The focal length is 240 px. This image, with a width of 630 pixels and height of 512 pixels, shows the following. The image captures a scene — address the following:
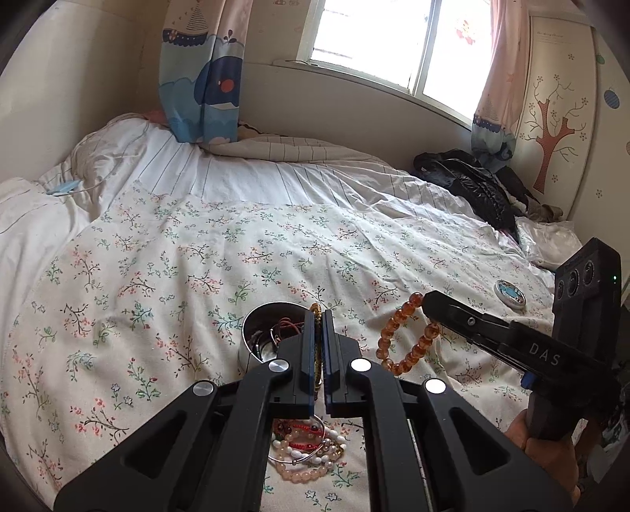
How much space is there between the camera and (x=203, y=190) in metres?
0.60

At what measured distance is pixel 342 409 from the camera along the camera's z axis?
6.5 cm

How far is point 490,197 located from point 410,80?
83.8 cm

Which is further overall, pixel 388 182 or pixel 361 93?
pixel 361 93

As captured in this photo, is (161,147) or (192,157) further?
(192,157)

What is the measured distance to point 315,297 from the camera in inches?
14.01

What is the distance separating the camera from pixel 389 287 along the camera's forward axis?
1.221ft

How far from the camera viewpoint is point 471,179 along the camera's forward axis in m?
0.89

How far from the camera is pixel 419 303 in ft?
0.52

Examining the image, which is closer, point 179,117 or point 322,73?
point 179,117

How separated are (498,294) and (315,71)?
3.578ft

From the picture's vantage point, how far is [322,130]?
1.01 m

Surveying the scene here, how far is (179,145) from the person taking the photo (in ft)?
2.18

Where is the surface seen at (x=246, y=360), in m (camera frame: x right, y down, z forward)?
(-0.067, 0.104, 0.221)

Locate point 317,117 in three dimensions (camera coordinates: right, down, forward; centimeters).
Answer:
(2.0, -63.0, 97.5)

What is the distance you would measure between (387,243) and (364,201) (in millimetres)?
271

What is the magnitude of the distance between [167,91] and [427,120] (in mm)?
1242

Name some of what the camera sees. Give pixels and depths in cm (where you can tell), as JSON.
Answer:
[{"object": "round shiny metal tin", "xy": [252, 339], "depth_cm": 24.5}, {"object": "thin golden braided cord bracelet", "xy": [316, 347]}, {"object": "flowered bedspread", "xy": [165, 276], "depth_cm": 32.3}]
